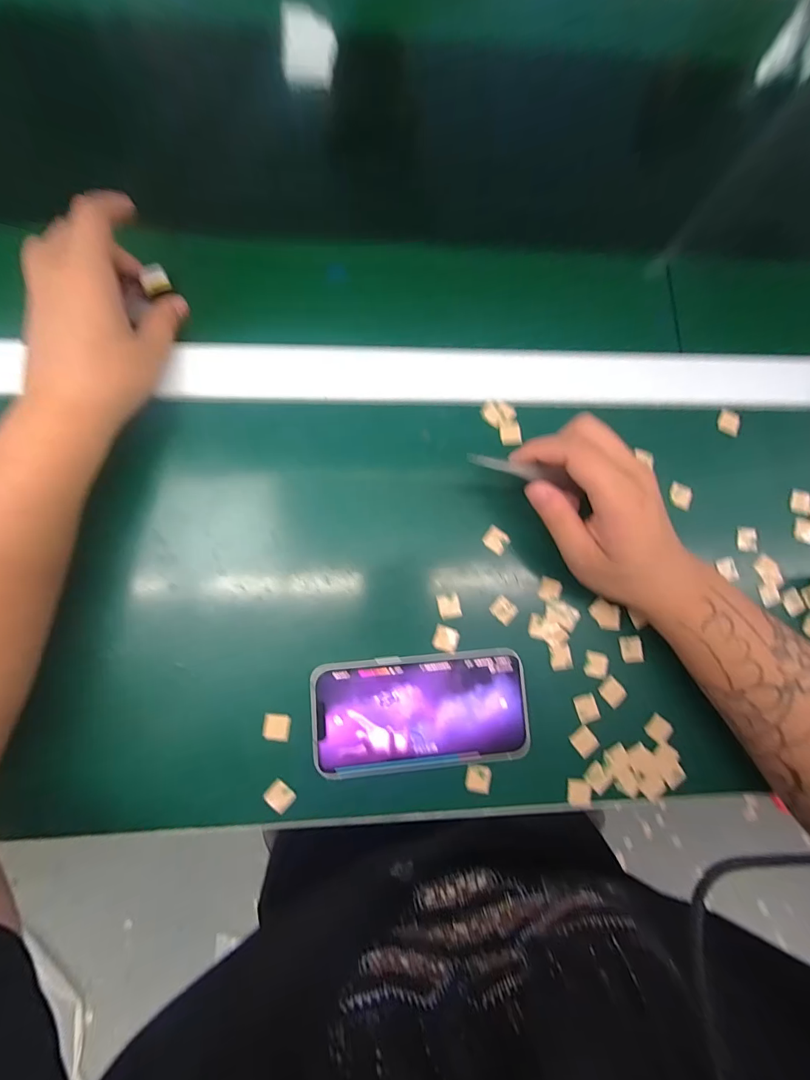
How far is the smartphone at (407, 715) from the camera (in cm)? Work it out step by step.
Edges: (311, 725), (526, 700)
Real size across the line of sight ≈ 14.9 cm
Size in pixels = √((526 − 311)² + (725 − 700)²) = 216 px
Focal length ≈ 410 px
Depth = focal length × real size ÷ size in pixels = 410 × 14.9 ÷ 216 = 28.3 cm
